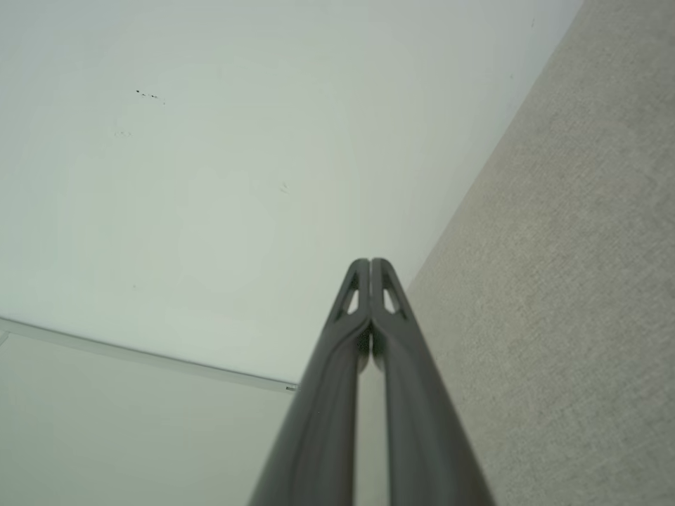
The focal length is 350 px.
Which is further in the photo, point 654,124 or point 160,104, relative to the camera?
point 160,104

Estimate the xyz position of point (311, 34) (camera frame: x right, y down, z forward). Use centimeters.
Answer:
(-3.7, -31.9, 50.1)

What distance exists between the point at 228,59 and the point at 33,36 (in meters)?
0.314

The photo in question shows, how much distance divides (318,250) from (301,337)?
0.969 feet

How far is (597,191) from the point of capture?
200 millimetres

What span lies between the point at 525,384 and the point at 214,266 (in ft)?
2.331

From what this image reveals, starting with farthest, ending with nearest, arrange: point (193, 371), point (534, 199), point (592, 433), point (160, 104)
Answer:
point (193, 371) > point (160, 104) > point (534, 199) > point (592, 433)

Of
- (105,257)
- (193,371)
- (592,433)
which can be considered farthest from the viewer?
(193,371)

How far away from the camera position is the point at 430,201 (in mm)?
626

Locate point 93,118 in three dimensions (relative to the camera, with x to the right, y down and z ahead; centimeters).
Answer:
(-42.4, -23.5, 62.5)

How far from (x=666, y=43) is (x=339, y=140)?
456 millimetres

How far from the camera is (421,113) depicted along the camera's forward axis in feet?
1.769

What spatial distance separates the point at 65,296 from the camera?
33.65 inches

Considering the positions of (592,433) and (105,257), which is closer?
(592,433)

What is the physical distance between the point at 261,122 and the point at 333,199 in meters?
0.182

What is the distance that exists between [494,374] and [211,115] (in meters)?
0.578

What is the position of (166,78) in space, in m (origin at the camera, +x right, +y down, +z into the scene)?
(-0.274, -0.282, 0.571)

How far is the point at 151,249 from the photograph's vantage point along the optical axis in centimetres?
79.1

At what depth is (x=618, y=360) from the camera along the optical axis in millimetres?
160

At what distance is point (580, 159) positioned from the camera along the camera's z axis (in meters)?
0.224

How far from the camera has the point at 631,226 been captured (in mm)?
170

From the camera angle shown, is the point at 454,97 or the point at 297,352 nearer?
the point at 454,97

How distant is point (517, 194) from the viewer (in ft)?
0.959
